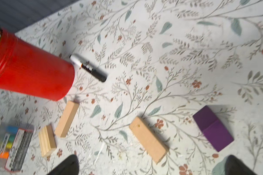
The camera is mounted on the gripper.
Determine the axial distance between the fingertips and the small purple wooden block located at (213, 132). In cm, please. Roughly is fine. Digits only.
8
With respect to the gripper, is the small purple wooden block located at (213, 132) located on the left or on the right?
right
